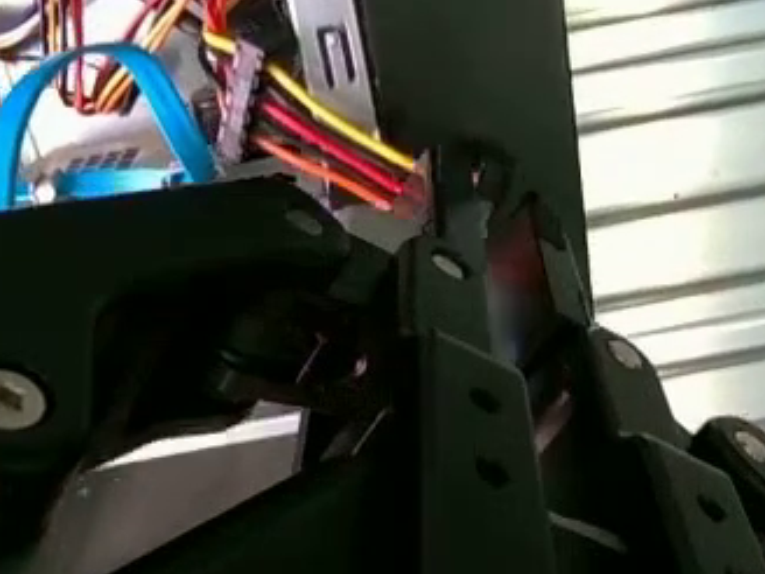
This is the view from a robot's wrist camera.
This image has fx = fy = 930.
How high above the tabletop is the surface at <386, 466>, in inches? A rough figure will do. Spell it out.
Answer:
Eleven inches
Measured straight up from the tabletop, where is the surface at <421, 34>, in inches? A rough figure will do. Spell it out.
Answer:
Seven inches
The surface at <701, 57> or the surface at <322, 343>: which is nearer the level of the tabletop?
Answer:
The surface at <701, 57>
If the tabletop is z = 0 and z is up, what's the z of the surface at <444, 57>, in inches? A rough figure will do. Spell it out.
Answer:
Seven inches
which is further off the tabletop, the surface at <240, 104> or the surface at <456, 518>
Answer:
The surface at <456, 518>
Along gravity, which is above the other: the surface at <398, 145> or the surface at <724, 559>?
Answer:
The surface at <724, 559>
